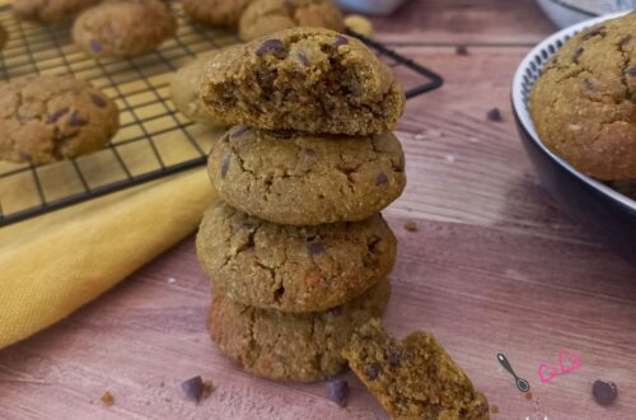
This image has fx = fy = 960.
Query: What's the depth of the bitten cookie at (303, 84) in this frame in inches? Leave out the unit.
Result: 11.8
Query: For the stack of cookies at (299, 199) and the surface at (585, 283), whose distance to the camera is larger?
Result: surface at (585, 283)
Query: Quick one: depth of the surface at (561, 106) in inches? Leave out the unit.
Result: 13.8
Query: depth from camera for the surface at (588, 195)
(in inches) Leave out the unit.
Result: 13.5
Query: Less than 30 inches between the lens and the surface at (281, 247)? Write 1 for yes and 0 for no.
Result: 1
Query: I want to know how far the stack of cookies at (299, 199) is from the surface at (281, 247). (in inches) Leave out the unit.
Result: 0.9
Query: I'd like to know the distance between the bitten cookie at (303, 84) and the surface at (585, 283). (in inches) Leave out the unit.
Result: 6.0
